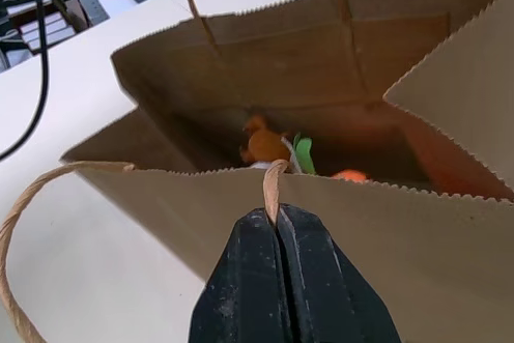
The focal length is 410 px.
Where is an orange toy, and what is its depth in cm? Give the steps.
Position in the image: (264, 145)
Opposite edges: (261, 116), (266, 161)
Apparent size = √((266 - 261)² + (161 - 116)²) = 45 px
Physical size ≈ 3.2 cm
Depth = focal length × physical size / apparent size = 410 × 3.2 / 45 = 29.2 cm
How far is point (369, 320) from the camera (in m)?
0.06
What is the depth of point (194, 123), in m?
0.31
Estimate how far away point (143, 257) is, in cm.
33.6
